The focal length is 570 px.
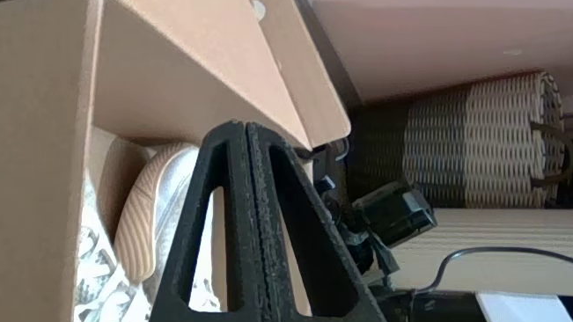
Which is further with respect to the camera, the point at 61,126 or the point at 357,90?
the point at 357,90

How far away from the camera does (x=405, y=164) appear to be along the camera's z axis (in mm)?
1275

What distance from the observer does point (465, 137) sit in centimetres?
123.8

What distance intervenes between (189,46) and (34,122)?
0.316ft

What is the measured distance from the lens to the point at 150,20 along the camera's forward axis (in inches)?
9.30

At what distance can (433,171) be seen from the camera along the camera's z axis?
4.113 ft

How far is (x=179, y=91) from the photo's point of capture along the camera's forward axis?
30.8 cm

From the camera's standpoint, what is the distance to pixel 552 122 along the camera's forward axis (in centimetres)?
123.4

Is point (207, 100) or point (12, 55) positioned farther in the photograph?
point (207, 100)

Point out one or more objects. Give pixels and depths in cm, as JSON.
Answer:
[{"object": "woven basket", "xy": [466, 142], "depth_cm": 123.7}, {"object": "shoe", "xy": [150, 219], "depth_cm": 33.2}]

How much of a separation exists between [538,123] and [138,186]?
102.5cm

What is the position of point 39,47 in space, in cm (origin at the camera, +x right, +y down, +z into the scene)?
(-9.1, -4.2, 20.2)

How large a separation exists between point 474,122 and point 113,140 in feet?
3.29

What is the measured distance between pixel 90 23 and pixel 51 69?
0.02 metres

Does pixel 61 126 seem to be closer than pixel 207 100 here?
Yes

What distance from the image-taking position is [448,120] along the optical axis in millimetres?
1261

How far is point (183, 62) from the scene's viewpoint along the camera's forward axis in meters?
0.28

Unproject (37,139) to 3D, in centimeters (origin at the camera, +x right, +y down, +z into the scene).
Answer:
(-8.7, -0.8, 19.2)
